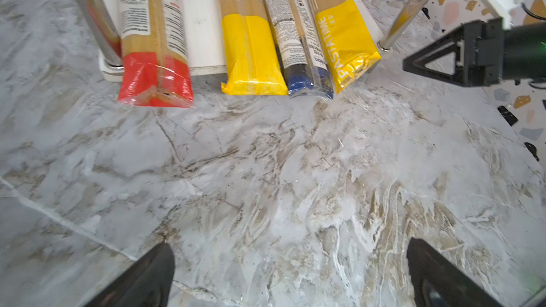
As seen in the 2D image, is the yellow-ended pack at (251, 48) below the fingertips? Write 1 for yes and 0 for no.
0.
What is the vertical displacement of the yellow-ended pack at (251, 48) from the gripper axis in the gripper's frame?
Nudge it 2.6cm up.
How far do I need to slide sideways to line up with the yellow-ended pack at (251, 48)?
Something like 5.4cm left.
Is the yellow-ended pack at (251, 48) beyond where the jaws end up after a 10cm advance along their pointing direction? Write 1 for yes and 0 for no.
1
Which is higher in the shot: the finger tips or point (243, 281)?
The finger tips are higher in the shot.
